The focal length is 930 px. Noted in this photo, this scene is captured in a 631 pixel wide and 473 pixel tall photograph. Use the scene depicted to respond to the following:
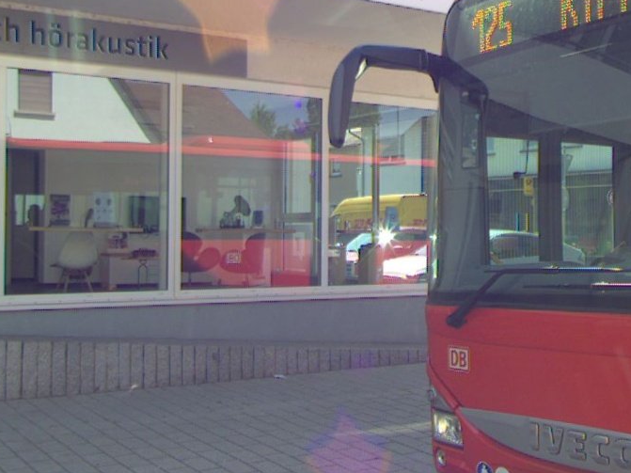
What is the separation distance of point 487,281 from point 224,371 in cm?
490

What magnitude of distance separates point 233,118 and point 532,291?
11.6 meters

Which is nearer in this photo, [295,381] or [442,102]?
[442,102]

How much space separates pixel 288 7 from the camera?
9.01 m

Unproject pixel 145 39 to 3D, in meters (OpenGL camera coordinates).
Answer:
(-1.77, 1.97, -9.57)

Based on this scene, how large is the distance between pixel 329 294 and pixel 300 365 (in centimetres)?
168

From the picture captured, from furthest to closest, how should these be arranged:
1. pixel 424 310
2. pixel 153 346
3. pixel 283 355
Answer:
pixel 283 355 > pixel 153 346 > pixel 424 310

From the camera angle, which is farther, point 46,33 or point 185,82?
point 185,82

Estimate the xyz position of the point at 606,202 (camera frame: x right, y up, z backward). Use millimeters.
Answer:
(1933, 219, -6147)

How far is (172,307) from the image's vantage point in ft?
32.6

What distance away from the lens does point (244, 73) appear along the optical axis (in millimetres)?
10321

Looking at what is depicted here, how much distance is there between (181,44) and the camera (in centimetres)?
983

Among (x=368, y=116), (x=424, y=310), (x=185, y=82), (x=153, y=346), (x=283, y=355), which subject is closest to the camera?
(x=424, y=310)

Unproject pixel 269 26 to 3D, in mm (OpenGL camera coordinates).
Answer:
(-498, 2197, -10048)

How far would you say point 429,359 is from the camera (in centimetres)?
502

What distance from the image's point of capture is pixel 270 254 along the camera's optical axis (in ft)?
52.1

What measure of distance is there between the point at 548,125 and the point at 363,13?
5.10m

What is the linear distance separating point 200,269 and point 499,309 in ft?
35.0

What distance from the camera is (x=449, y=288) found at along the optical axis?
5.05 meters

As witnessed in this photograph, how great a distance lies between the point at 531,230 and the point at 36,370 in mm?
4587

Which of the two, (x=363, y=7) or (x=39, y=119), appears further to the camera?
(x=39, y=119)

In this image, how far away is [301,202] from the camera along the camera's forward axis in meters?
16.1

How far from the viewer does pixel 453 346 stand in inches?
190
